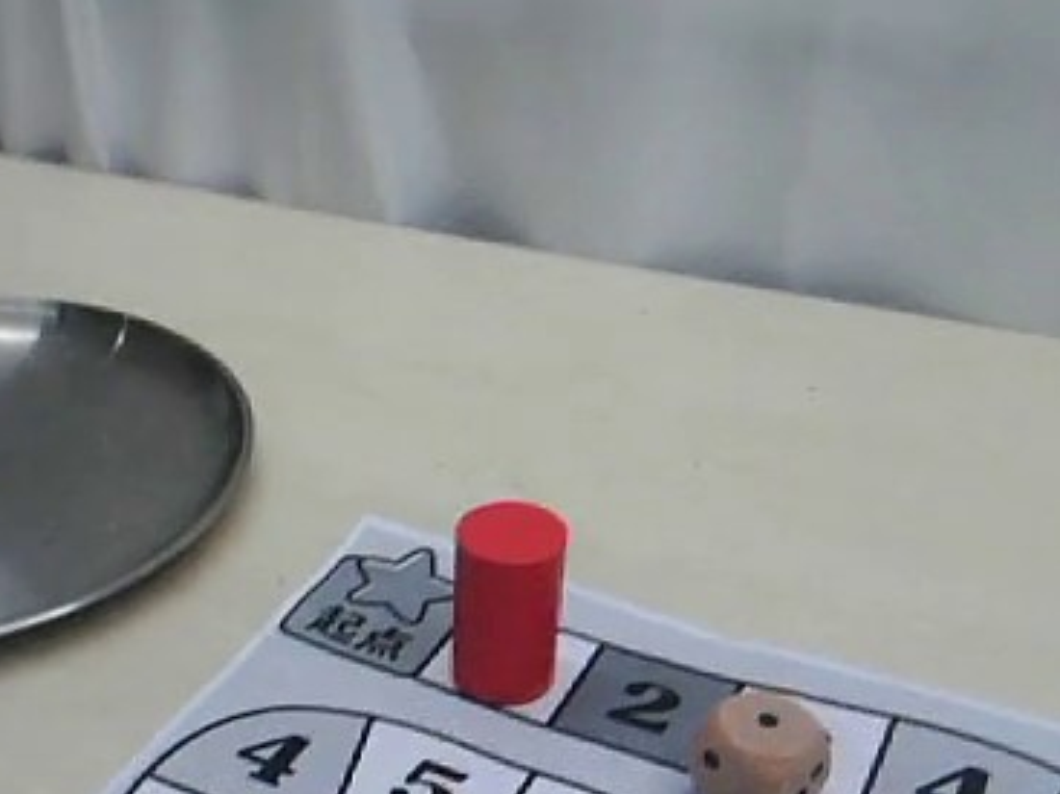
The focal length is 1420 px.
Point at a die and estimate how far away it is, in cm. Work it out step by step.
Position in the image: (763, 746)
Edge pixels: (700, 734), (817, 792)
Apparent size = √((817 - 700)² + (792 - 734)²) = 131 px
Actual size ≈ 3.5 cm
Distance from the camera = focal length × actual size / apparent size = 1420 × 3.5 / 131 = 37.9 cm
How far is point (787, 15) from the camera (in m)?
0.63
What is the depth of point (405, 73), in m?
0.73
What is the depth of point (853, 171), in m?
0.65
